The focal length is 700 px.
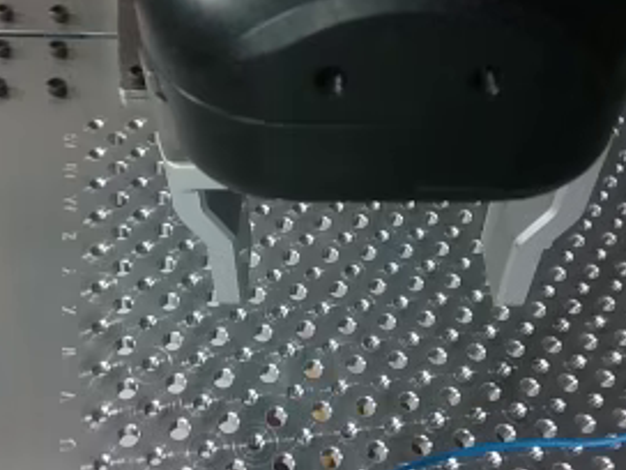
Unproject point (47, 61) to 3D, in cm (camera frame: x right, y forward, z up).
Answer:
(-14.7, 39.3, 9.6)

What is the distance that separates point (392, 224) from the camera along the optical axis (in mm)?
368

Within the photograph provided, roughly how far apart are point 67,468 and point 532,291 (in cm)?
23.3

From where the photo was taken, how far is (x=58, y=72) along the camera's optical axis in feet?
1.28

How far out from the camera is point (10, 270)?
315 mm

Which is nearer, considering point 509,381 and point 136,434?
point 136,434

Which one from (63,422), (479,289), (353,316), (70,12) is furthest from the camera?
(70,12)

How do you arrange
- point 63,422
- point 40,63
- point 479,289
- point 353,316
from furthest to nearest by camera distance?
point 40,63 > point 479,289 > point 353,316 > point 63,422

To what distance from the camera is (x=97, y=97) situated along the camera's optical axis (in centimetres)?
38.4

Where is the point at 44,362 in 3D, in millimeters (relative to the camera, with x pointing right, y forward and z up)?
(-112, 293, -53)

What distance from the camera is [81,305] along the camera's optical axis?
31.1cm

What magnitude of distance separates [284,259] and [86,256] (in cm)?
9.3

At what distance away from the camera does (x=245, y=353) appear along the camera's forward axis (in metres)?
0.31

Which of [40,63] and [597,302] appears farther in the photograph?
[40,63]

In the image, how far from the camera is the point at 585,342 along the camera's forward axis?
34.7cm

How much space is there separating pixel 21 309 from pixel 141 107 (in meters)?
0.13

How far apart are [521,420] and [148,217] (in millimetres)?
200

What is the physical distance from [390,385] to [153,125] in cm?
18.7

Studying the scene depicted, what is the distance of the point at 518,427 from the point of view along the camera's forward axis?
31.2cm

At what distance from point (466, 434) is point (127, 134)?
0.23 metres

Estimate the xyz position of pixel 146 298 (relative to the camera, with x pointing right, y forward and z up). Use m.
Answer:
(-0.076, 0.317, -0.029)

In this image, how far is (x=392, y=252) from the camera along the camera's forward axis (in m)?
0.36

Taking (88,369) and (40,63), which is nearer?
(88,369)
